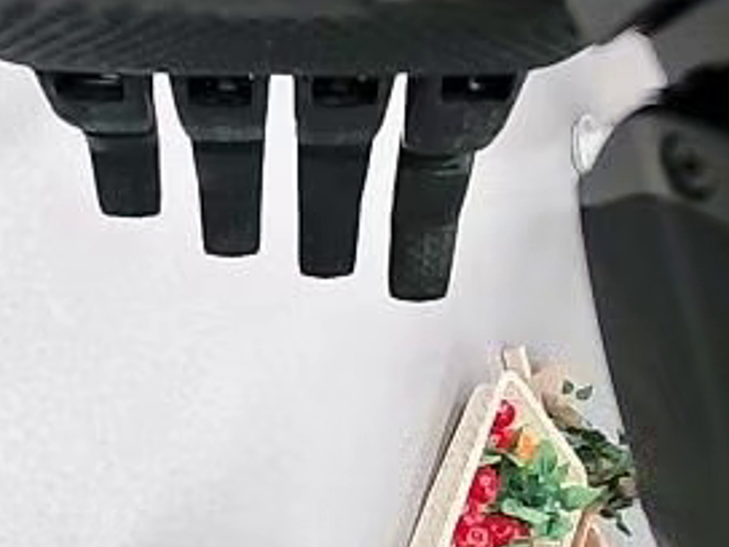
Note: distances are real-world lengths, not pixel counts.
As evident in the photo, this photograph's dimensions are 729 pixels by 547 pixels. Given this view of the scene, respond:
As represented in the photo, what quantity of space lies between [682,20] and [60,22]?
0.167ft

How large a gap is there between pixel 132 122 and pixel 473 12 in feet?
0.246

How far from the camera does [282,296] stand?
3.356 feet

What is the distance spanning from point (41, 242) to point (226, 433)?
29.9cm

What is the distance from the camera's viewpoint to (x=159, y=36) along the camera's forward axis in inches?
2.98

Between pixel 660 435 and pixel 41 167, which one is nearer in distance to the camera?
pixel 660 435

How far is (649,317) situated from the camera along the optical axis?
0.083m

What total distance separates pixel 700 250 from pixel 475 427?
122.5 centimetres

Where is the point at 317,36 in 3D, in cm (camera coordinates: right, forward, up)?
(-0.5, 8.0, 2.3)

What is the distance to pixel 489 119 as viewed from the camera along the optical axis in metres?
0.125

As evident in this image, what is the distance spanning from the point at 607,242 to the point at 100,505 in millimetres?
742

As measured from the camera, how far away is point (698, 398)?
0.082 meters

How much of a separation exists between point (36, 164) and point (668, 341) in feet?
2.494

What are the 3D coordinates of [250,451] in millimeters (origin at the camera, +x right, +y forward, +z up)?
(-131, 918, -205)

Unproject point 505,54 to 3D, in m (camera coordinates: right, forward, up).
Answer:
(0.013, 0.084, 0.021)

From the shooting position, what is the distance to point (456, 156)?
142 millimetres

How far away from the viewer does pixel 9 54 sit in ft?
0.264

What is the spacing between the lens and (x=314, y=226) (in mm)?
165

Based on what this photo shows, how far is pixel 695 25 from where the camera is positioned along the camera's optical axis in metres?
0.065
